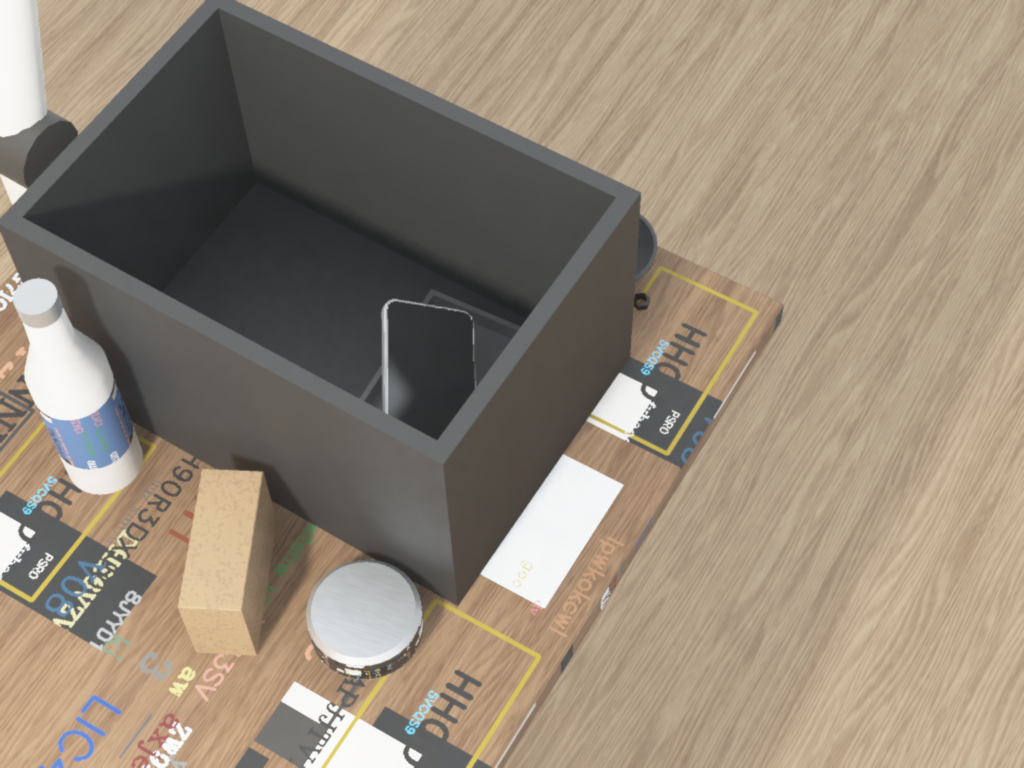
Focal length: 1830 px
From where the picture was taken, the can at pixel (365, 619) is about 1.34 meters away.
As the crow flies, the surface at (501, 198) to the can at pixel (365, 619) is 0.33 meters.
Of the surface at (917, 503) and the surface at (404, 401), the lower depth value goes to the surface at (404, 401).
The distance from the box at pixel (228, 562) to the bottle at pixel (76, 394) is 0.16 meters.
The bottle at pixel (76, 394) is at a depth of 1.32 meters.
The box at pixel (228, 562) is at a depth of 1.31 meters.
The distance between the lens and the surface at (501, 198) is 1.39 meters.
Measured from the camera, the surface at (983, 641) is 2.27 meters away.
